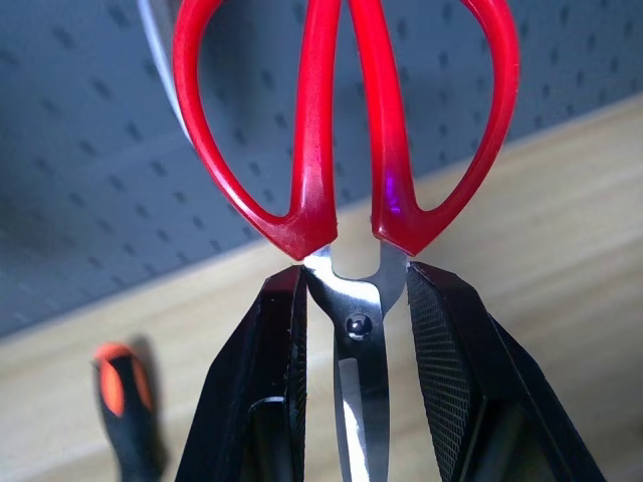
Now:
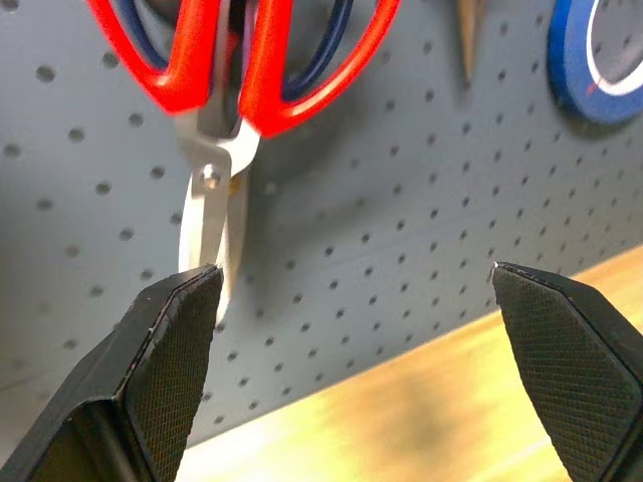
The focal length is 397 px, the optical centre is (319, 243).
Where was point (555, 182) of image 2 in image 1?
out of view
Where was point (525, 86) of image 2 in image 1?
out of view
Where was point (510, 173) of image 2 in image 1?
out of view
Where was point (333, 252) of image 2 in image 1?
hidden
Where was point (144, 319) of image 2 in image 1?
on the gripper
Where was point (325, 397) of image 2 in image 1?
hidden
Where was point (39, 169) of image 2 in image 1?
out of view
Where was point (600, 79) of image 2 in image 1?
out of view
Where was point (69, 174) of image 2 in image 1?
out of view
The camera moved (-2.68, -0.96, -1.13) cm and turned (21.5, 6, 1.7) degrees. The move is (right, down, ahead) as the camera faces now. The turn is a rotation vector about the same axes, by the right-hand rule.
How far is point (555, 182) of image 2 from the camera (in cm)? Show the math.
In image 1: out of view, so can't triangulate
Estimated depth ≈ 26.7 cm
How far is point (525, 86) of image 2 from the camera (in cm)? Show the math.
In image 1: out of view, so can't triangulate
Estimated depth ≈ 22.3 cm
